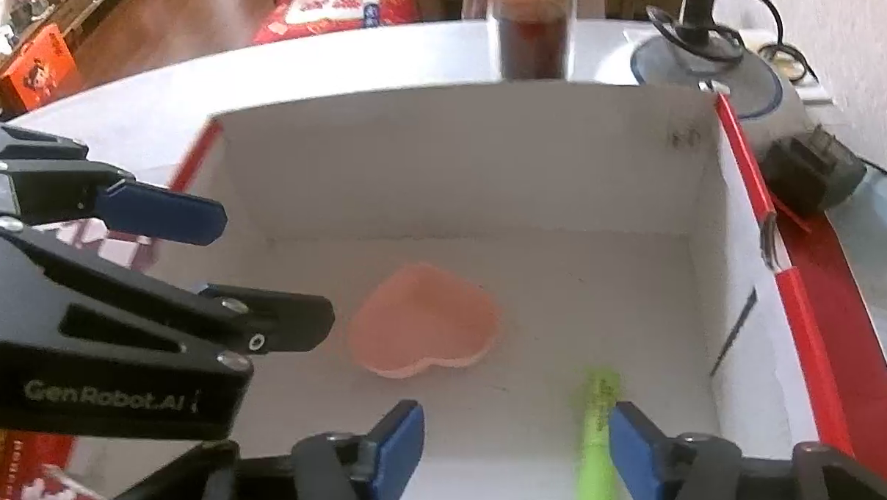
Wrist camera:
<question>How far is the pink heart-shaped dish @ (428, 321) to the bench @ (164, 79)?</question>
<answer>48.1 centimeters</answer>
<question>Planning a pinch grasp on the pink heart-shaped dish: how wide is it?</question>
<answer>8.1 centimeters</answer>
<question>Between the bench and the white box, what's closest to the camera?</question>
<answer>The white box</answer>
